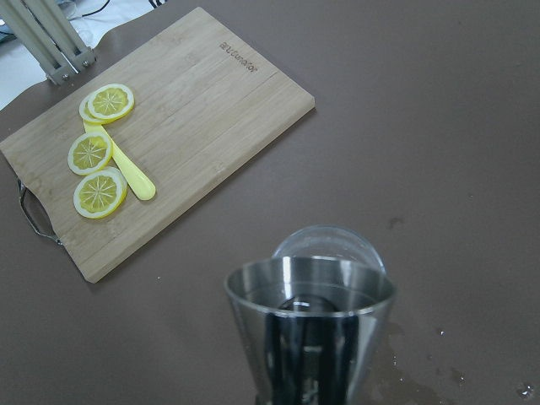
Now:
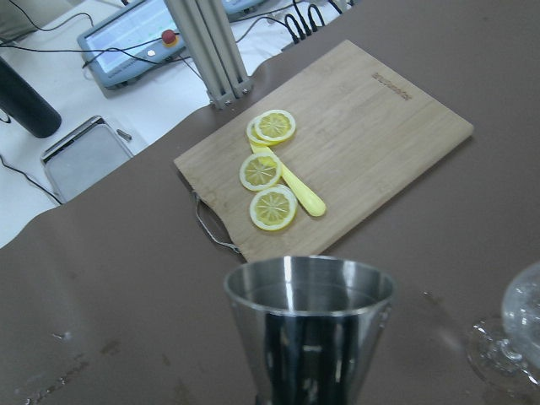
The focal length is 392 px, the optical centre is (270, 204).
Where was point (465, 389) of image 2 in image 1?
hidden
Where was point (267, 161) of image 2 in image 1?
[98, 142]
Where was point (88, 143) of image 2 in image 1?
out of view
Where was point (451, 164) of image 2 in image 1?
[292, 138]
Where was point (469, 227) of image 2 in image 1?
[303, 204]
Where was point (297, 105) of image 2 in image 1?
[139, 79]
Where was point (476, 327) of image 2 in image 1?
hidden
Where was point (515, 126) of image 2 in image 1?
[357, 98]
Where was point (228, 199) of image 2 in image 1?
[54, 185]
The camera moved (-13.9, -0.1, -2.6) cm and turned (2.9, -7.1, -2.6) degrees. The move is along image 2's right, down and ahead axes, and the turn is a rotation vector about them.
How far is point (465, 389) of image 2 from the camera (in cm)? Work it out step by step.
Same point in image 1: hidden, so can't triangulate
Estimated depth ≈ 37.6 cm
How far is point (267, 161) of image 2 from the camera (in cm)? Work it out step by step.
Same point in image 1: (98, 142)
Lens distortion: small
With the camera's turn undone = (98, 142) rotated by (-2.9, 7.1, 2.6) degrees = (157, 158)
Parallax in x = 157 - 267 = -110 px
Pixels from centre = 157 - 270 = -113 px
Depth = (focal length * move right - pixels from centre * move ahead) / parallax = (392 * (-13.9) - (-113) * (-2.6)) / (-110) = (-5448.8 - 293.8) / (-110) = -5742.6 / (-110) = 52.2 cm
